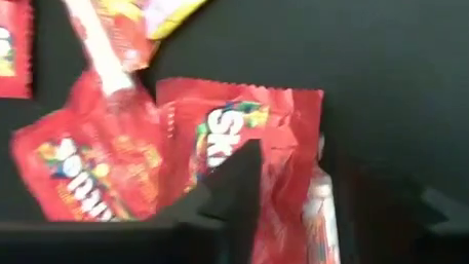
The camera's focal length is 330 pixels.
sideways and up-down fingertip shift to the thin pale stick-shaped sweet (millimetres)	right by 6 / down by 28
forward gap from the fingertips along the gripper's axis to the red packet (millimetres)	8
